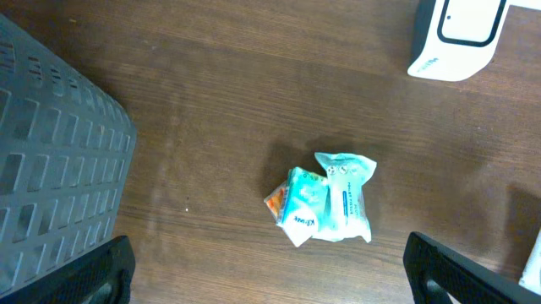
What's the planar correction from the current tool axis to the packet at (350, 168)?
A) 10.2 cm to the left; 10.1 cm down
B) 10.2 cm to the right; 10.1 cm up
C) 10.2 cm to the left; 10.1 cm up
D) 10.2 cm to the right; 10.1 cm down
D
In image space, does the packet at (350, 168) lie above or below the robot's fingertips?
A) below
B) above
B
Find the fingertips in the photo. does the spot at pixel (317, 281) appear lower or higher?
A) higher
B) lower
B
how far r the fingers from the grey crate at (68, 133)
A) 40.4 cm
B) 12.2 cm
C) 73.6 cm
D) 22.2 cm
D
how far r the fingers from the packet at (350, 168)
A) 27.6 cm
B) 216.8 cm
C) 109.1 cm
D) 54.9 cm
A
